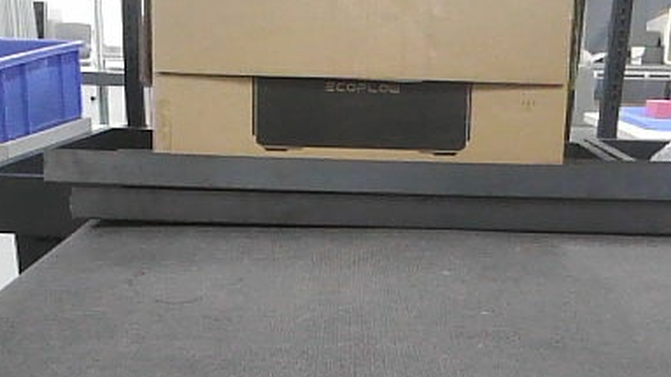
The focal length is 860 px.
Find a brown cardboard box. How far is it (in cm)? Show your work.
Position in the image: (389, 34)
Edges: (153, 52), (568, 63)
Apparent span = √((568 − 153)² + (63 − 52)²) = 415 px
Physical span ≈ 46.1 cm
Depth = focal length × physical span ÷ apparent span = 860 × 46.1 ÷ 415 = 95.5 cm
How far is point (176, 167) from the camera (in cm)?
95.1
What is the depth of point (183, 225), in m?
0.987
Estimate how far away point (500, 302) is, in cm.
74.2
